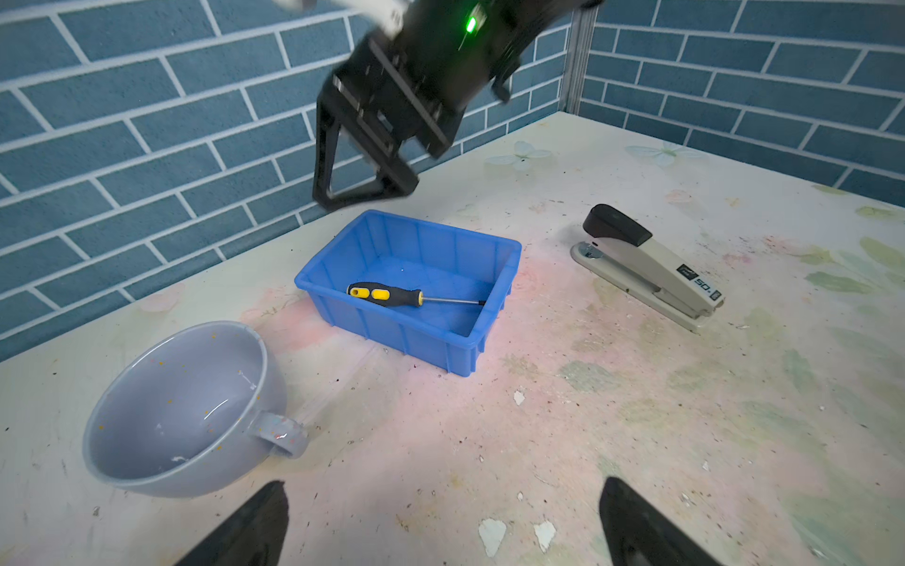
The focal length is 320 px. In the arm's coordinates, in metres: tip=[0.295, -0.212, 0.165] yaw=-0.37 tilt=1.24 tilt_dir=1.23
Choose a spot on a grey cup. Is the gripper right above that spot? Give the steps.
Grey cup: at (186, 421)
Going straight down, the gripper lands at: (459, 563)
Error right in the image ≈ -0.232 m
Error up in the image ≈ 0.093 m
Image right, in the arm's axes = (cos(yaw), sin(yaw)) = (cos(-0.37), sin(-0.37)) = (0.932, -0.362)
Image up, in the arm's axes = (-sin(yaw), cos(yaw)) = (0.362, 0.932)
Move = error right · image right + error up · image up = -0.232 · (0.932, -0.362) + 0.093 · (0.362, 0.932) = (-0.183, 0.171) m
Goal = tip + move = (0.295, -0.212) + (-0.183, 0.171) = (0.112, -0.041) m
Distance to move = √((-0.183)² + 0.171²) = 0.250 m
Lined up (within 0.02 m)? 0.250 ≥ 0.02, so no
